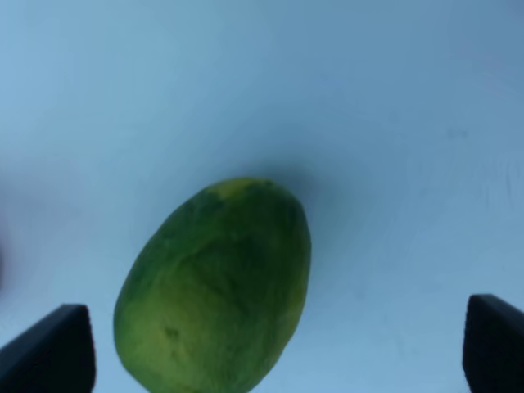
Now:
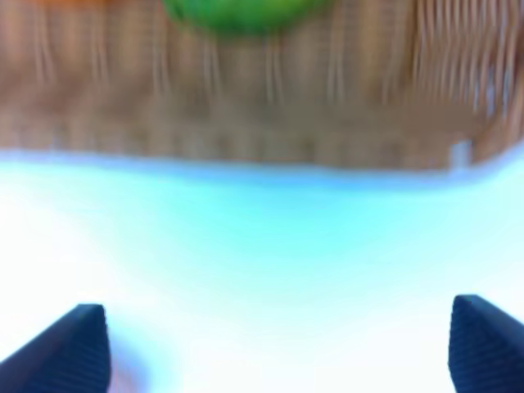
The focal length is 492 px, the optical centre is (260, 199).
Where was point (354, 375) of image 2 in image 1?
out of view
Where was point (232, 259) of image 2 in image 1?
out of view
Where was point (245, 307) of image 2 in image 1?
out of view
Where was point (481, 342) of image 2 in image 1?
on the gripper
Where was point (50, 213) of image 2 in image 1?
out of view
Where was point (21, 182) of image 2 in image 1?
out of view
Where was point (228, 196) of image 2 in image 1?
out of view
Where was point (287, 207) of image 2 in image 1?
out of view
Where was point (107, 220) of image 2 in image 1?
out of view
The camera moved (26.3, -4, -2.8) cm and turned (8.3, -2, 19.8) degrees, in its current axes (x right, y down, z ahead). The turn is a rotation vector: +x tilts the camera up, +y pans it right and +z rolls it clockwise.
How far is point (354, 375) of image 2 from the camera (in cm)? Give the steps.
In image 1: out of view, so can't triangulate
Estimated depth ≈ 23.5 cm
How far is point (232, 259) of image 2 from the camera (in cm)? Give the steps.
In image 1: out of view, so can't triangulate
Estimated depth ≈ 23.2 cm
